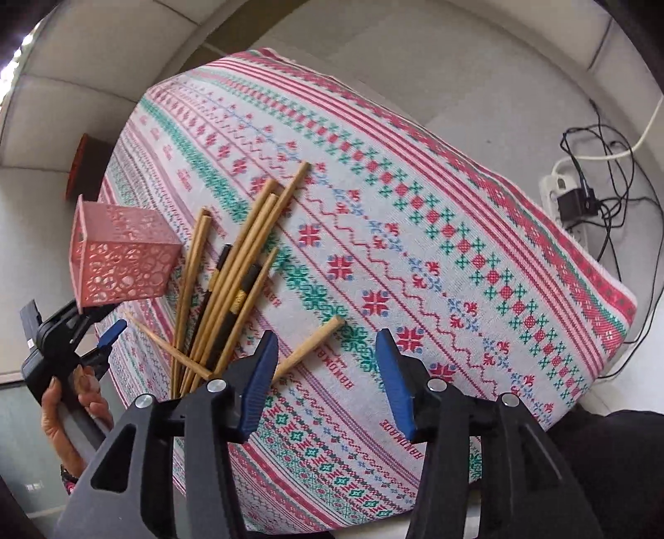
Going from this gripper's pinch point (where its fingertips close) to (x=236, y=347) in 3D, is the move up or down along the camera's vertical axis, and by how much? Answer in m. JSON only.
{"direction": "down", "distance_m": 0.020}

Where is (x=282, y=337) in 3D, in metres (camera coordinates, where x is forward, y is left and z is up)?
(0.167, 0.030, -0.043)

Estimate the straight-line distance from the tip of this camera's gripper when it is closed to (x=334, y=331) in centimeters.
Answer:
2.3

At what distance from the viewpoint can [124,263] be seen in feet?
0.540

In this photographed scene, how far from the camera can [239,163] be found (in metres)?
0.179

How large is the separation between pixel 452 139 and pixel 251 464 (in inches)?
20.31

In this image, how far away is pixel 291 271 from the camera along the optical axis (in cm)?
16.2

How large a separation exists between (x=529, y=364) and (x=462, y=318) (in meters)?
0.051

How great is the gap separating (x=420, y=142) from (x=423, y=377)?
124 millimetres

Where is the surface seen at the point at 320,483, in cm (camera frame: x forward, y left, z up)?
(16.1, 0.6, -17.5)

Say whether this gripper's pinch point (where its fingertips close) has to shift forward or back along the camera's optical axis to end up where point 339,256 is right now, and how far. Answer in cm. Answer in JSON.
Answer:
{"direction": "forward", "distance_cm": 1.9}

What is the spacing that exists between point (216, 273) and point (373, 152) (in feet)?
0.469

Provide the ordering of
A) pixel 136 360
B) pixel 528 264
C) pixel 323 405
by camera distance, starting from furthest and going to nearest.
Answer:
pixel 136 360
pixel 323 405
pixel 528 264

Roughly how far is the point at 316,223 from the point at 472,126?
367 millimetres

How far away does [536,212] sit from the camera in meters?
0.117

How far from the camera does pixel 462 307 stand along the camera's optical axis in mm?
119

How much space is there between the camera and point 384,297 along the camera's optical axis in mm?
138

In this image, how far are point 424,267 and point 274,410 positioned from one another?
5.87 inches

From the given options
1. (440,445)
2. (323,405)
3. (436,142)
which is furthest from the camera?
(323,405)

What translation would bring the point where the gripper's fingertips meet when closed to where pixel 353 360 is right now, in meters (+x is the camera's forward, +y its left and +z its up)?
(0.018, -0.014, -0.015)

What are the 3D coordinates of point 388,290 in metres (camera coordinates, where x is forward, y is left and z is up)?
(0.137, -0.033, -0.009)

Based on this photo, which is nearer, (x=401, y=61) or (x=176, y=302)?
(x=176, y=302)

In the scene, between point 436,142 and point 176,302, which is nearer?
point 436,142

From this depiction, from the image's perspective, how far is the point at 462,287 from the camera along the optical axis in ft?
0.390

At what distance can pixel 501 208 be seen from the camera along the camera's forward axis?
0.110 metres

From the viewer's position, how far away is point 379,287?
0.139 metres

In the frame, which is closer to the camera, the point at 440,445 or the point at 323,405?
the point at 440,445
